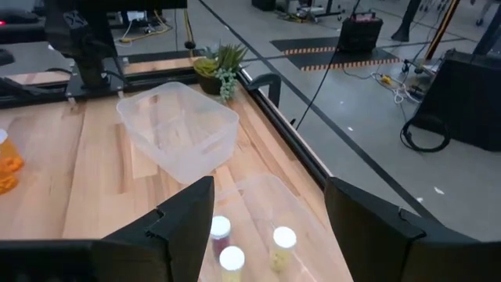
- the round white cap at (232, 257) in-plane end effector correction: 2.8 centimeters left / 15.5 centimeters down.
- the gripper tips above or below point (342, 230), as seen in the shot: Above.
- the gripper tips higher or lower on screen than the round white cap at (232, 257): Higher.
